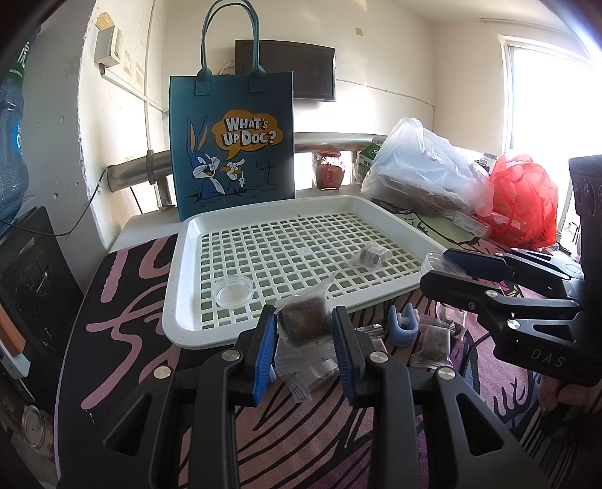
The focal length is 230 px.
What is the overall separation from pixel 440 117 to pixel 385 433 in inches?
110.49

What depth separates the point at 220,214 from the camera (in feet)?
1.14

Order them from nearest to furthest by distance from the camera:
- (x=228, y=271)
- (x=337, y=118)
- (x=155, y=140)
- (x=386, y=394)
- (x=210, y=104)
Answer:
(x=386, y=394) < (x=228, y=271) < (x=210, y=104) < (x=155, y=140) < (x=337, y=118)

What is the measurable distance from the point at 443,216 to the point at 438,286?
387mm

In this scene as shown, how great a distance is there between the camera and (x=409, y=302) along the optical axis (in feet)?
0.75

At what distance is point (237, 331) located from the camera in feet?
0.50

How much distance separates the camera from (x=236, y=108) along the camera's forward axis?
38.3 cm

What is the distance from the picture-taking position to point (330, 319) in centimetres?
12.1

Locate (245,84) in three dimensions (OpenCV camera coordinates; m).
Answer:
(-0.115, -0.335, 0.363)

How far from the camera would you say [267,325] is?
0.324 feet

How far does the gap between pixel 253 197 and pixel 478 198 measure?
0.48 meters

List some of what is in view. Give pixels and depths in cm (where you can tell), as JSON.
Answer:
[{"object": "small clear dish", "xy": [232, 292]}, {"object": "red jar", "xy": [330, 170], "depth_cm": 55.9}, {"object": "white grid tray", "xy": [177, 301], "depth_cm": 17.6}, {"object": "brown block", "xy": [303, 322], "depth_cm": 11.5}, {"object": "teal cartoon tote bag", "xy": [231, 151], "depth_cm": 41.8}]

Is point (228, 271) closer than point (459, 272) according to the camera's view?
No

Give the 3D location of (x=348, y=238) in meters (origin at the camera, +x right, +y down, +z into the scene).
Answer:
(0.066, -0.020, 0.327)

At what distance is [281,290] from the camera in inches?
9.02

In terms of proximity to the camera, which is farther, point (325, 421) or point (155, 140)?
point (155, 140)

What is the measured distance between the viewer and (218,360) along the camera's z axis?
0.07 metres

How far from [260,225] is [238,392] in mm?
313
